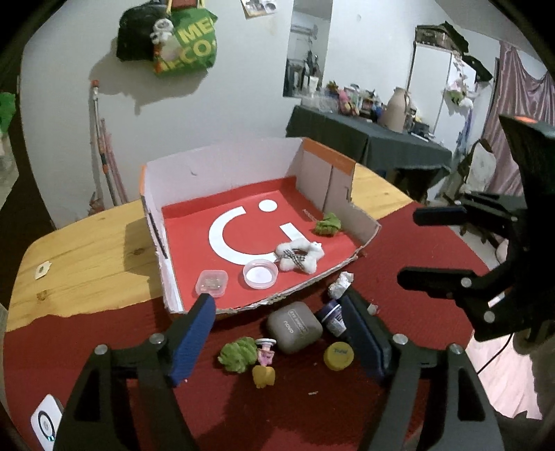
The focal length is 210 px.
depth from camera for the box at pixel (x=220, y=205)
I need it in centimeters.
35.3 centimeters
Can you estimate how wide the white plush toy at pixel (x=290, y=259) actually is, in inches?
2.3 inches
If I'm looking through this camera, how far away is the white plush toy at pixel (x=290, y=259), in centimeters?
25.8 centimeters
